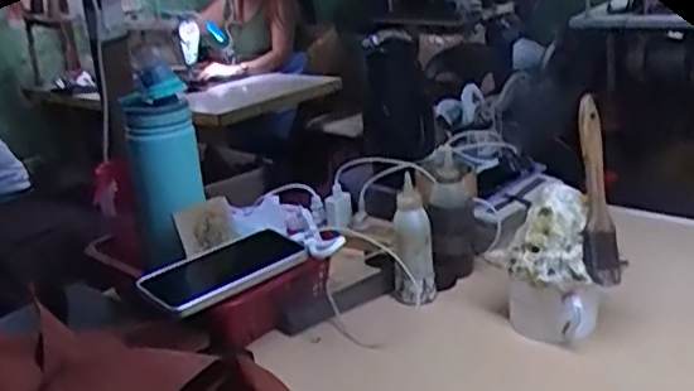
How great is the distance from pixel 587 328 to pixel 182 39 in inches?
64.73

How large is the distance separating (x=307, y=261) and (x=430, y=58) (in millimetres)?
1769

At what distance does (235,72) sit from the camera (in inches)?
85.79

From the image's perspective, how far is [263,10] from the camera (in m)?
2.29

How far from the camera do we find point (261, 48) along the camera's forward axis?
2.39 meters

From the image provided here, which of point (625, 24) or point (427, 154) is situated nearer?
point (427, 154)

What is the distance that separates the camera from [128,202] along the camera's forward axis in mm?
793

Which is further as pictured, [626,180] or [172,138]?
[626,180]

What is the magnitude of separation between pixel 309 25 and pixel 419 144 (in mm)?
1973

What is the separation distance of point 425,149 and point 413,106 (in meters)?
0.08

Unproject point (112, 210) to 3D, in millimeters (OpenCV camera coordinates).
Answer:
(-250, 16, 790)

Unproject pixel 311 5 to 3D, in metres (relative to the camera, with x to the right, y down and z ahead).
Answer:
(-0.139, -0.736, 2.863)

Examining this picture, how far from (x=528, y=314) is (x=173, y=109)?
1.302 ft

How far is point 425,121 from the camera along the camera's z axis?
0.99 metres

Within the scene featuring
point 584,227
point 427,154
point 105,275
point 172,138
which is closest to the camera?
point 584,227

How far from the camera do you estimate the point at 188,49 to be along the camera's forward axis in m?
2.14

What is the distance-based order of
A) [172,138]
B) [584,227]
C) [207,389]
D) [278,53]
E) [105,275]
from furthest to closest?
[278,53], [105,275], [172,138], [584,227], [207,389]

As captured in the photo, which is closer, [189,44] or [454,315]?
[454,315]

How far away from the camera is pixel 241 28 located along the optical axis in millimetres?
2247

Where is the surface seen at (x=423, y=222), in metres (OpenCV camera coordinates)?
(0.078, 0.028, 0.756)

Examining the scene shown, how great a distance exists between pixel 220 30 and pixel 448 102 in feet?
3.59

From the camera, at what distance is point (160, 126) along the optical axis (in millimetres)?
727

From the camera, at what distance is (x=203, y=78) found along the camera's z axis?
218.0cm
